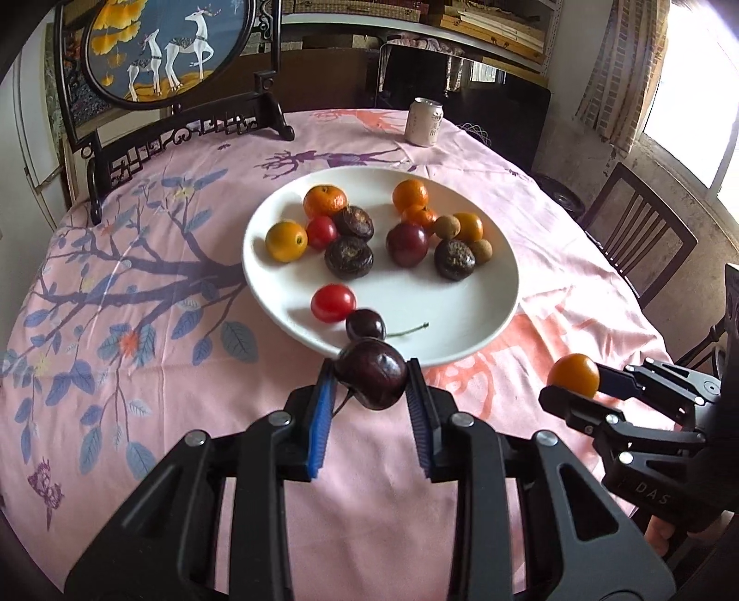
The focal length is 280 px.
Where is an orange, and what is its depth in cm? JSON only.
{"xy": [576, 372], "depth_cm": 12.5}
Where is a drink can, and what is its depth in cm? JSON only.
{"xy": [424, 115], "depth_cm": 43.7}
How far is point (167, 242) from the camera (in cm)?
25.7
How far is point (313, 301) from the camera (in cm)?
20.0
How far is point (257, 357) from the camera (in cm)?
19.5
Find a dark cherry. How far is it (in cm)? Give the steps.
Pixel: (370, 368)
Edge pixels: (353, 391), (396, 349)
Size in pixels = sqrt((396 - 353)**2 + (391 - 349)**2) = 60 px
Physical size ~ 2.4 cm
Depth = focal length * physical size / size in pixels = 280 * 2.4 / 60 = 11.2 cm
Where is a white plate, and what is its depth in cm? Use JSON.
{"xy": [465, 314], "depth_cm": 23.5}
